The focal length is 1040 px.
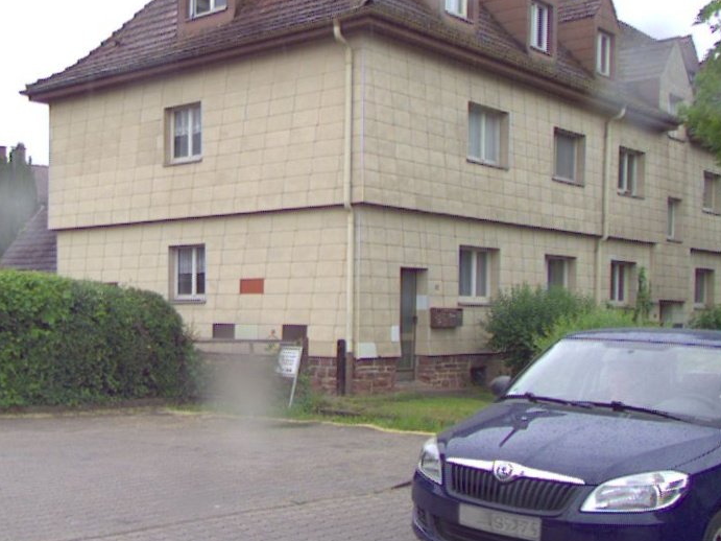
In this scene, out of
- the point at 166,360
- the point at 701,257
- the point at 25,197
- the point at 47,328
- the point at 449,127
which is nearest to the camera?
the point at 47,328

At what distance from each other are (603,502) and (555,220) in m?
18.6

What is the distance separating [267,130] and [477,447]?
13.7 m

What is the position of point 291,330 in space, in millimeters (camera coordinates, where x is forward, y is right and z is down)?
(18794, -1251, 1022)

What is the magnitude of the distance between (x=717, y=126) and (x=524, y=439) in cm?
1266

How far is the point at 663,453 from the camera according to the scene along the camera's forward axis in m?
5.74

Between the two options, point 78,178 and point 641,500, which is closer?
point 641,500

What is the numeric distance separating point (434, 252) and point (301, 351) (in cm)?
399

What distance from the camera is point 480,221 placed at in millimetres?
21419

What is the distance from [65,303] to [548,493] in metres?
11.8

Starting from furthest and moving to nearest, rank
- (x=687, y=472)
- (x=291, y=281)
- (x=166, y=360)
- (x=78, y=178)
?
(x=78, y=178) → (x=291, y=281) → (x=166, y=360) → (x=687, y=472)

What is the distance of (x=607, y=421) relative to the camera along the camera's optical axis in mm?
6050

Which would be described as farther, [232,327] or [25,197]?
[25,197]

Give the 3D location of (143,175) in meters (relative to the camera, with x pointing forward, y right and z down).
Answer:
(20.72, -4.33, -1.88)

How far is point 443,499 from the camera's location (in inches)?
235

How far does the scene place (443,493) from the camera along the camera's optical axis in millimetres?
5963

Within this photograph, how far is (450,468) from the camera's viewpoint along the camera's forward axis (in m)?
5.96

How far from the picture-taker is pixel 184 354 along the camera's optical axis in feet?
60.2

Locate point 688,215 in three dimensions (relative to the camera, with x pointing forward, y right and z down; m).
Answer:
(30.67, 8.36, -1.33)

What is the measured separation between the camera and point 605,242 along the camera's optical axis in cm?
2613

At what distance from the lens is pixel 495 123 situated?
22.2m

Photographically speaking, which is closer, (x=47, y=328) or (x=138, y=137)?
(x=47, y=328)

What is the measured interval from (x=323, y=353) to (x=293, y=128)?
382cm
